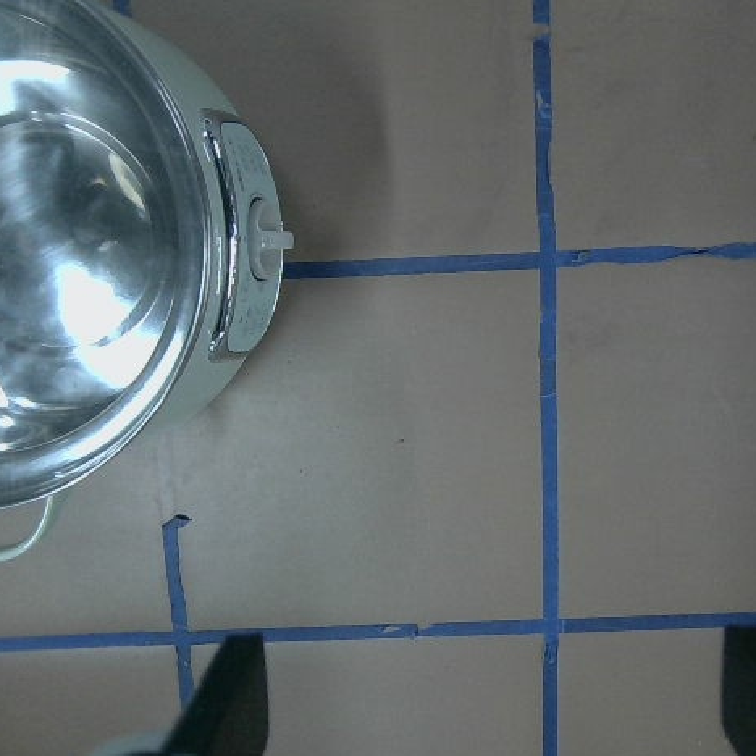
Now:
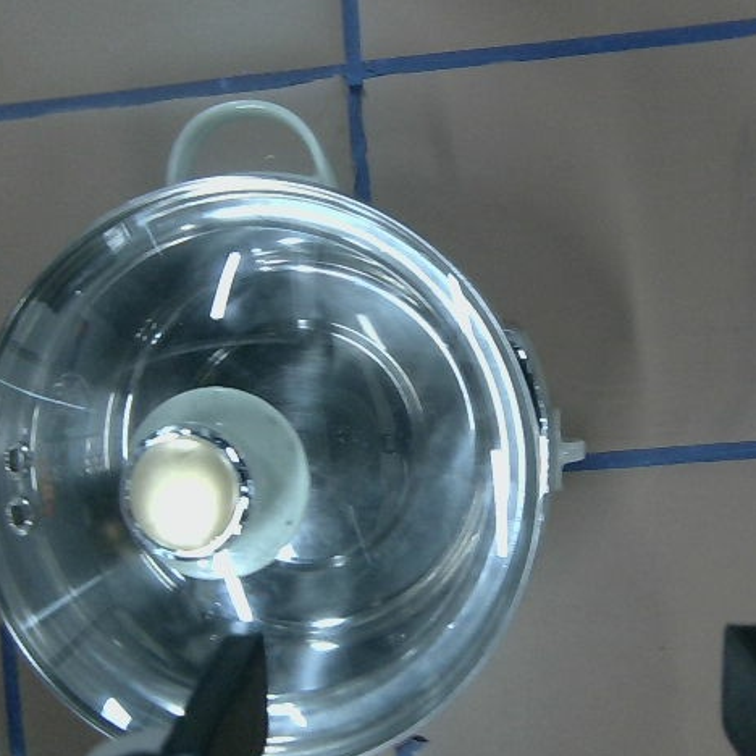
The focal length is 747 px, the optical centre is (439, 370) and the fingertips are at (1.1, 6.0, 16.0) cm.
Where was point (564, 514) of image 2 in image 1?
[316, 319]
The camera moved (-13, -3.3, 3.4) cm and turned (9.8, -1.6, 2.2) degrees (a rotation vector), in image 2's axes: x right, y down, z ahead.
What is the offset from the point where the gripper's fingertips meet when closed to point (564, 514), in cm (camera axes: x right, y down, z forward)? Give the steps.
Match in image 1: (316, 319)
Lens distortion: small
Without the rotation = (316, 319) rotated by (-9.8, 1.6, -2.2) degrees = (338, 451)
Disparity in x = 338 − 564 = -226 px
Pixels from centre = 338 − 439 = -101 px
Depth = (focal length × move right − pixels from centre × move ahead) ÷ disparity = (747 × (-13) − (-101) × 3.4) ÷ (-226) = (-9711 − (-343.4)) ÷ (-226) = -9367.6 ÷ (-226) = 41.4 cm
Right of the camera = (x − centre x) × depth ÷ focal length = (564 − 439) × 41.4 ÷ 747 = 6.9 cm
Down from the camera = (y − centre y) × depth ÷ focal length = (514 − 370) × 41.4 ÷ 747 = 8.0 cm
Offset = (right, down, depth) − fingertips = (6.9, 8.0, 41.4) − (1.1, 6.0, 16.0) = (5.8, 2.0, 25.4) cm
Between the fingers? no
